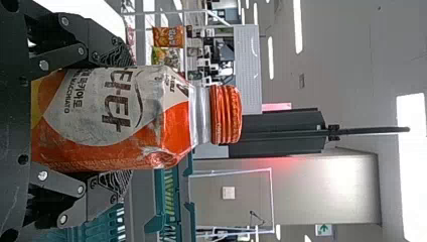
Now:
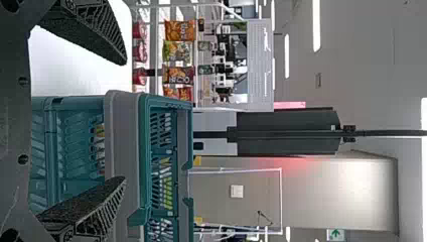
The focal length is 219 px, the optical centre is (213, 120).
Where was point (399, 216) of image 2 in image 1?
[381, 207]
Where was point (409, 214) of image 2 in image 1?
[389, 205]
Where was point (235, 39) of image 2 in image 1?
[219, 42]
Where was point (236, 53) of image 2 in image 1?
[220, 56]
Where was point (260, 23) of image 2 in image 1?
[246, 29]
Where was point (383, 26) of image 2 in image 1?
[359, 30]
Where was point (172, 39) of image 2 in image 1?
[160, 45]
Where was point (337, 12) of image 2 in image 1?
[317, 16]
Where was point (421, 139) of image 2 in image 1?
[398, 135]
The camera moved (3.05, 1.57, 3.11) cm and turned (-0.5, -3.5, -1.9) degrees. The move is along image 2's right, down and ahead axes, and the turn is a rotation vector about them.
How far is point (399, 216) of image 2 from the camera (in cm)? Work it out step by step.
In image 1: (381, 207)
Lens distortion: small
Without the rotation = (381, 207) rotated by (0.5, 3.5, 1.9) degrees = (399, 215)
Shift in y = 215 - 216 = -1 px, too small to triangulate
Depth by eye ≈ 204.4 cm
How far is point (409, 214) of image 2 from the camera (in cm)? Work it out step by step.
In image 1: (389, 205)
Lens distortion: small
Without the rotation = (389, 205) rotated by (0.5, 3.5, 1.9) degrees = (408, 214)
Shift in x = 408 - 409 = -1 px, too small to triangulate
Depth by eye ≈ 193.7 cm
